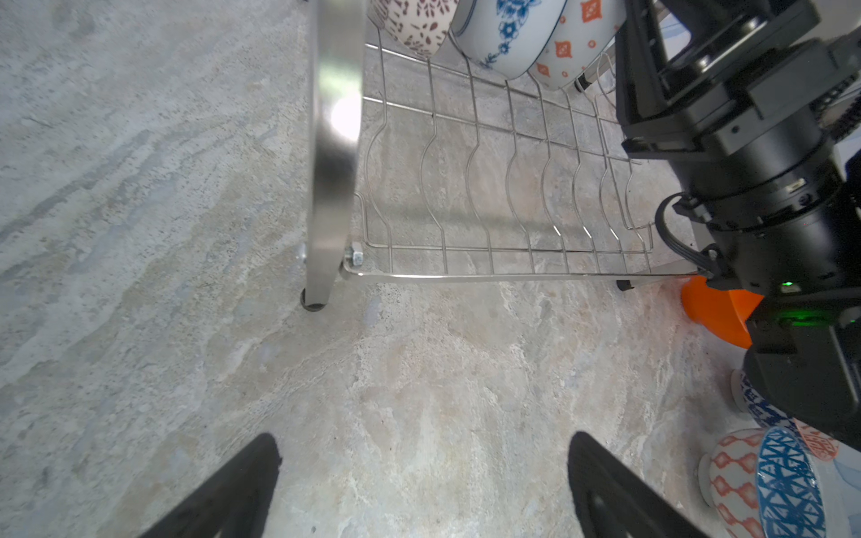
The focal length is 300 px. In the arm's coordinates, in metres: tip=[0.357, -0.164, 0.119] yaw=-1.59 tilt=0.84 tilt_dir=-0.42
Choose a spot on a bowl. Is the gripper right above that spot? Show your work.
Bowl: at (500, 32)
Spot straight below the gripper: (357, 407)
Gap right in the image ~ 0.050 m
Gap up in the image ~ 0.197 m
Image right, in the arm's axes = (cos(yaw), sin(yaw)) = (cos(-1.59), sin(-1.59)) = (-0.019, -1.000)
Image up, in the arm's axes = (-sin(yaw), cos(yaw)) = (1.000, -0.019)
Move = gap right * image right + gap up * image up = 0.050 * (-0.019, -1.000) + 0.197 * (1.000, -0.019) = (0.196, -0.054) m
Goal = tip + move = (0.357, -0.164) + (0.196, -0.054) = (0.553, -0.218) m
Length of the move = sqrt(0.196**2 + (-0.054)**2) = 0.203 m
Lined up (within 0.02 m)? 0.203 >= 0.02, so no
